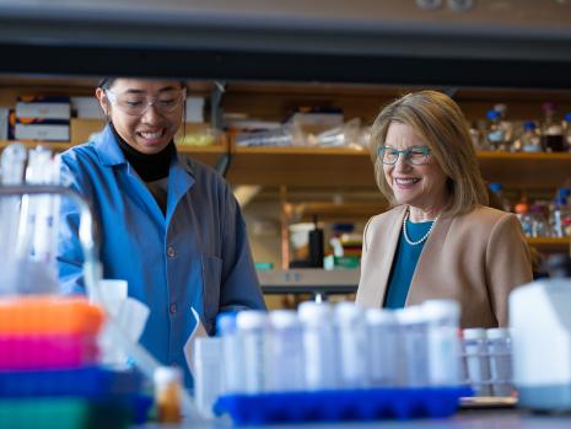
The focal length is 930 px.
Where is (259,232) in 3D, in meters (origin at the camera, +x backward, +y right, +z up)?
(-6.47, -0.18, -0.13)

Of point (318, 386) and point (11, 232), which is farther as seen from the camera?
point (11, 232)

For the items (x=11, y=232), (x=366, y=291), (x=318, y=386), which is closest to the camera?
(x=318, y=386)

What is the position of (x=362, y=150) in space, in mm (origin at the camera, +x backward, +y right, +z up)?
(-3916, 326, 269)

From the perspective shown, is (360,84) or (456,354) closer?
(360,84)

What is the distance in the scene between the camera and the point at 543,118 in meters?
4.51

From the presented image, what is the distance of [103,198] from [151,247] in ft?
0.51

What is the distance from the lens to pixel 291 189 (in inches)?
228

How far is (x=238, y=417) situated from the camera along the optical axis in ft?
3.42

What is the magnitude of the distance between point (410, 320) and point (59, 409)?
43 centimetres

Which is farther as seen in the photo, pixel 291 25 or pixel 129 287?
pixel 129 287

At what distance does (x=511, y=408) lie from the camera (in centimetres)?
131

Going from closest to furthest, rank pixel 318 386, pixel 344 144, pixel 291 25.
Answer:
pixel 291 25, pixel 318 386, pixel 344 144

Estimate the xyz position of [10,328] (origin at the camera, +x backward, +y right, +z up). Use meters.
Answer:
(-0.90, -0.27, -0.11)

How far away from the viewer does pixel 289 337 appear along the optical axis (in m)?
1.06

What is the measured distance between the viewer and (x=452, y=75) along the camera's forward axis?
86 cm

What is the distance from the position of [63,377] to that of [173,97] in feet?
4.12

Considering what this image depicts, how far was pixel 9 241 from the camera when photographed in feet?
4.19

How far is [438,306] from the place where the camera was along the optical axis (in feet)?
3.60

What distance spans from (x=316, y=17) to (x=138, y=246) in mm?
1323

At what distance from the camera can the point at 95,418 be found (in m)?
0.94

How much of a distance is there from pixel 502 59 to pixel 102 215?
4.42 ft

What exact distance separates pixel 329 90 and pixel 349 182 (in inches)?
19.0
